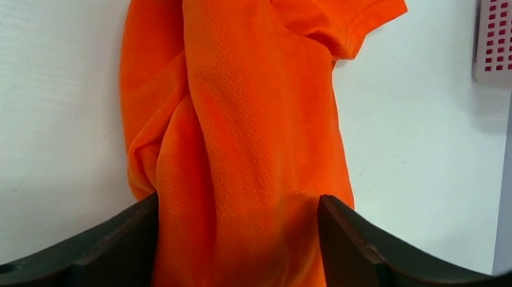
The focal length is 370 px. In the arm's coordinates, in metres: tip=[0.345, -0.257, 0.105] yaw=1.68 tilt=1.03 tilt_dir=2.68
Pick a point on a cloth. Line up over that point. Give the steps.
Cloth: at (245, 13)
Where the gripper would land: (241, 202)
Error right in the image ~ -0.001 m
Error up in the image ~ 0.073 m
Image right, in the arm's axes = (cos(yaw), sin(yaw)) = (cos(1.68), sin(1.68)) = (-0.109, 0.994)
Image up, in the arm's axes = (-sin(yaw), cos(yaw)) = (-0.994, -0.109)
Move = error right * image right + error up * image up = -0.001 * (-0.109, 0.994) + 0.073 * (-0.994, -0.109) = (-0.072, -0.009) m
Goal = tip + move = (0.345, -0.257) + (-0.072, -0.009) = (0.273, -0.266) m
Length of the move = sqrt((-0.072)**2 + (-0.009)**2) = 0.073 m
Lined up before the move (within 0.02 m)? 0.073 >= 0.02, so no
